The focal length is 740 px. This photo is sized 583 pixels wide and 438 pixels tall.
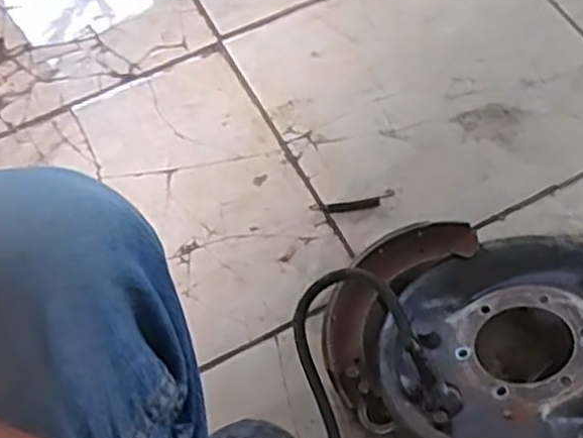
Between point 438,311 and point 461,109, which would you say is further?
point 461,109

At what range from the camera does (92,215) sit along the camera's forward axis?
351 mm

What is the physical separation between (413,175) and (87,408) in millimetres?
582

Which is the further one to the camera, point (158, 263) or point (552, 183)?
point (552, 183)

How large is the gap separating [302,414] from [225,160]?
330 millimetres

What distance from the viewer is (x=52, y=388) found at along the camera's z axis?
327 millimetres

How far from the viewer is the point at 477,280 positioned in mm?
751

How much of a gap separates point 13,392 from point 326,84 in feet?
2.23

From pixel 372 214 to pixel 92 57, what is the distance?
1.396 feet

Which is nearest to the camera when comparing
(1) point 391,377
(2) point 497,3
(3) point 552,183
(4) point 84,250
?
(4) point 84,250

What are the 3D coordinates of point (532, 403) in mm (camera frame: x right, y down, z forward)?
(209, 160, 614)

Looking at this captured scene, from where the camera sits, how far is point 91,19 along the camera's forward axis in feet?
3.56

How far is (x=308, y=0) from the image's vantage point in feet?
3.35

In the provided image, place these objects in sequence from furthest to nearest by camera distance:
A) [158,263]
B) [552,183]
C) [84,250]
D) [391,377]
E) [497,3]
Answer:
1. [497,3]
2. [552,183]
3. [391,377]
4. [158,263]
5. [84,250]

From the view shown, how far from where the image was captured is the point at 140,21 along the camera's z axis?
102.8 centimetres

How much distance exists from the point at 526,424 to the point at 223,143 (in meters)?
0.49

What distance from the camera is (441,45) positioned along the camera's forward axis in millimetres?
954

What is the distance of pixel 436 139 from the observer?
2.871 ft

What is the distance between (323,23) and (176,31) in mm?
189

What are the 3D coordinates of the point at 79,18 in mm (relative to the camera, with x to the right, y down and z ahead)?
(-281, -266, 1088)

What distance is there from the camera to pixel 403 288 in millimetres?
756

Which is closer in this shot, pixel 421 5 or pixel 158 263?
pixel 158 263

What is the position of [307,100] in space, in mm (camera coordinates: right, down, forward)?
(23, -142, 933)
